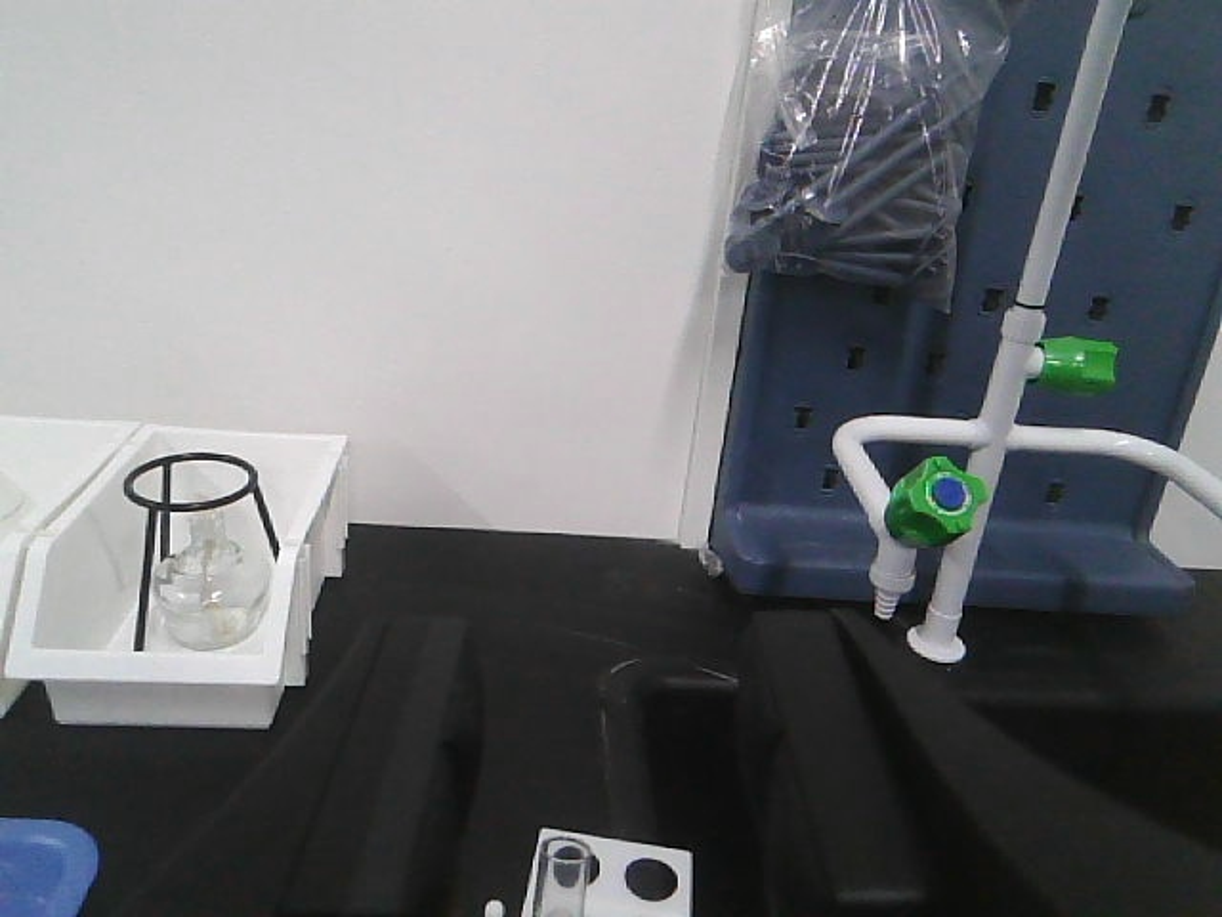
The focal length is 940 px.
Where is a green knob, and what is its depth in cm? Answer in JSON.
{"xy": [936, 497], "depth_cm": 47.9}
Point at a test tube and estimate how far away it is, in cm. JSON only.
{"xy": [562, 877], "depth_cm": 40.8}
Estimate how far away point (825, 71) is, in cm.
67.0
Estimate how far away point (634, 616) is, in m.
0.756
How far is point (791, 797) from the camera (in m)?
0.088
